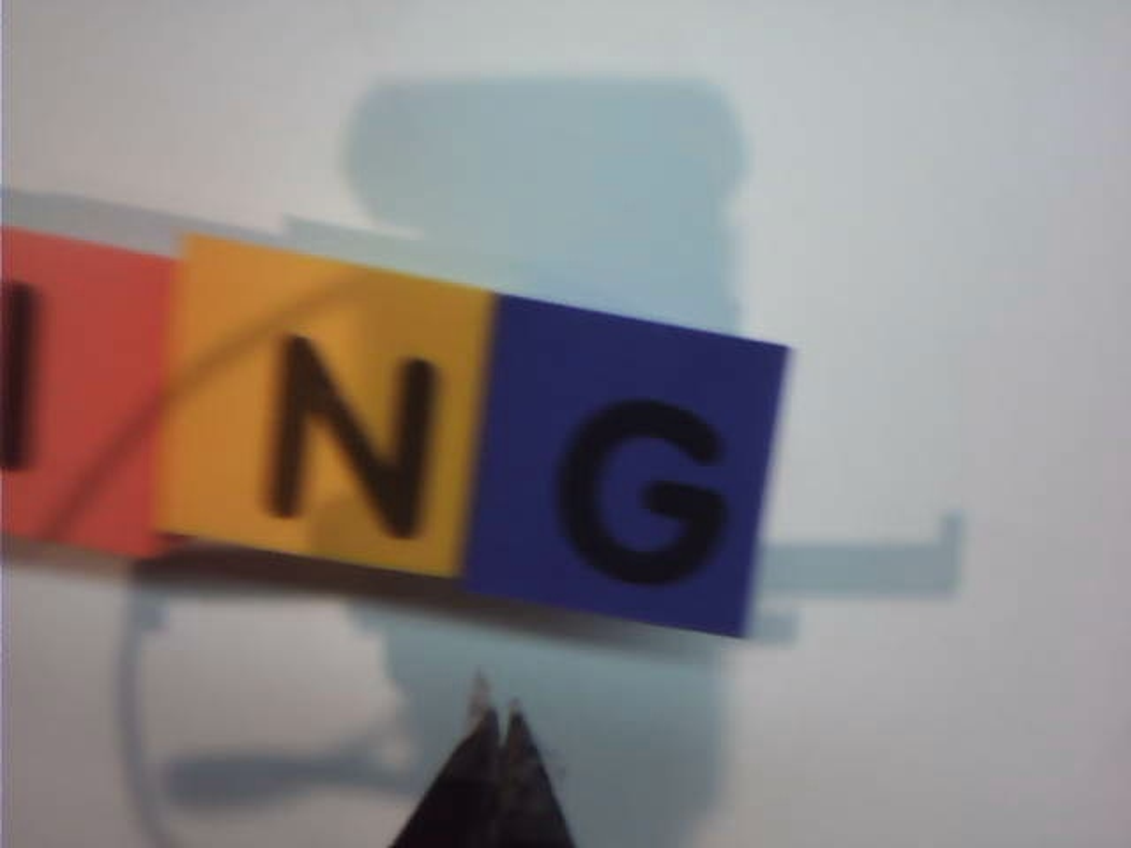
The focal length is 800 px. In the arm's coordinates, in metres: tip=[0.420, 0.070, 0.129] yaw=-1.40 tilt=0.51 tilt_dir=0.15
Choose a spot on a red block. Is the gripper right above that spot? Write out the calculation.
Red block: pixel (83, 304)
Going straight down, the gripper lands at: (528, 610)
Gap right in the picture ~ -0.079 m
Gap up in the picture ~ 0.054 m
Picture right, in the arm's axes = (cos(yaw), sin(yaw)) = (cos(-1.40), sin(-1.40)) = (0.170, -0.985)
Picture up, in the arm's axes = (-sin(yaw), cos(yaw)) = (0.985, 0.170)
Move = gap right * picture right + gap up * picture up = -0.079 * (0.170, -0.985) + 0.054 * (0.985, 0.170) = (0.040, 0.087) m
Goal = tip + move = (0.420, 0.070) + (0.040, 0.087) = (0.460, 0.157) m
Distance to move = sqrt(0.040**2 + 0.087**2) = 0.096 m
Lined up (within 0.02 m)? 0.096 >= 0.02, so no
